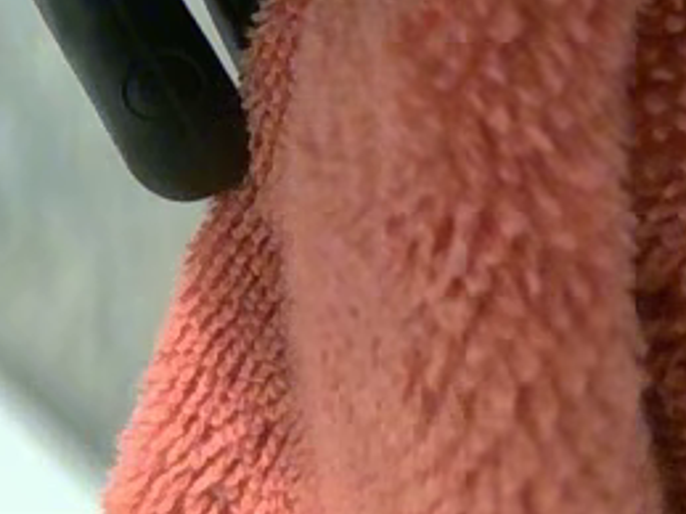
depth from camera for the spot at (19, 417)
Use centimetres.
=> It's about 51 cm away.
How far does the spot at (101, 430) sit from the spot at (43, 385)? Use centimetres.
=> ~3 cm
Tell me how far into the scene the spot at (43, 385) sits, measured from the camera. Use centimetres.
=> 52 cm from the camera.
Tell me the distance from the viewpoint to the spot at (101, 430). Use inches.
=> It's about 20 in away.
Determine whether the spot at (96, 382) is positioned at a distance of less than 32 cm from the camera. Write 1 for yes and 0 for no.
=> 0
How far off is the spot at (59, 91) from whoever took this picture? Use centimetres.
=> About 49 cm from the camera.
